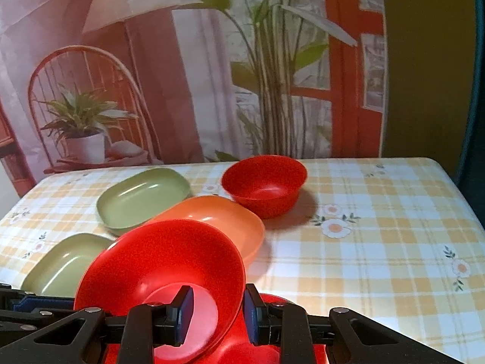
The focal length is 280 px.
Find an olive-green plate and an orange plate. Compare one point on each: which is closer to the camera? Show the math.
Olive-green plate: at (134, 200), depth: about 47.3 cm
Orange plate: at (222, 214), depth: about 38.1 cm
Depths: 38.1 < 47.3
Closer to the camera: orange plate
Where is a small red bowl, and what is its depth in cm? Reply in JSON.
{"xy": [267, 185], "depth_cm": 42.7}
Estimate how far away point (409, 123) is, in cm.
45.7
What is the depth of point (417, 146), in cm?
48.6
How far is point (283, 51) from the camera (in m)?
0.433
